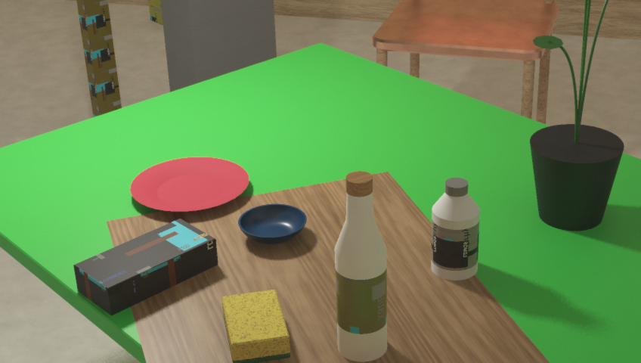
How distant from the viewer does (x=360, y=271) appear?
47.43 inches

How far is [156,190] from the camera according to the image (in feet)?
5.45

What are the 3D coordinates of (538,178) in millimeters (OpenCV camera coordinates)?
(309, -5, 1508)

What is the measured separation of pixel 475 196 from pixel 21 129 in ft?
7.16

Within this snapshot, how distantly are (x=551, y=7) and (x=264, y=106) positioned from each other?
1253 mm

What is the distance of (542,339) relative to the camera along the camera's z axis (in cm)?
129.1

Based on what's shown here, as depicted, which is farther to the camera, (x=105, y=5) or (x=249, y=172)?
(x=105, y=5)

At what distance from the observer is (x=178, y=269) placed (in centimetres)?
141.9

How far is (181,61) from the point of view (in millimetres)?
2932

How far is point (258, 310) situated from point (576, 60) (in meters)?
2.76

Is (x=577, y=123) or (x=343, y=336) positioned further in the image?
(x=577, y=123)

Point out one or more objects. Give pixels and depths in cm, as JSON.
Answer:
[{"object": "bowl", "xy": [272, 223], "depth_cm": 155.7}]

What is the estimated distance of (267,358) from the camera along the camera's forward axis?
1.27 metres

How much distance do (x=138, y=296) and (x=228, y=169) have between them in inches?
14.52

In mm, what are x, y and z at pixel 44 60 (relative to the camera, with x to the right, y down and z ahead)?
(-1035, -453, 3993)

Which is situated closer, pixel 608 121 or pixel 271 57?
pixel 271 57

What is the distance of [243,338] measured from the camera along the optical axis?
1258mm

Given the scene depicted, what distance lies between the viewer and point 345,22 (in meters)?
4.27
